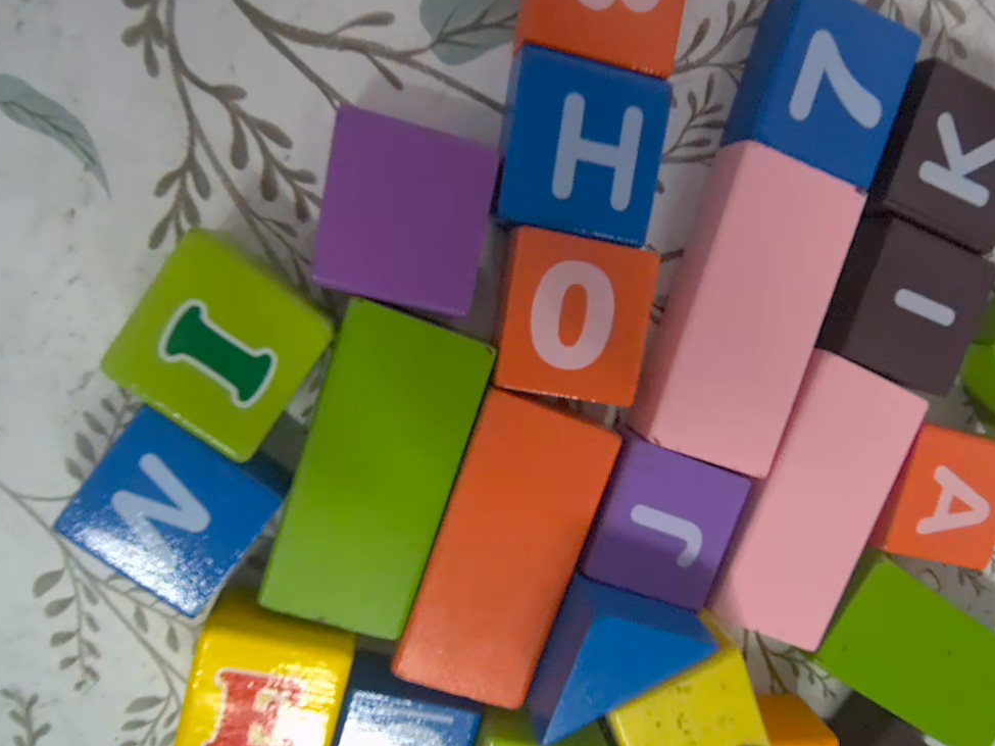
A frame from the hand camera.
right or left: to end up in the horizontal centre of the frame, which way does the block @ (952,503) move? left
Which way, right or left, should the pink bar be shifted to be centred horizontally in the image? left
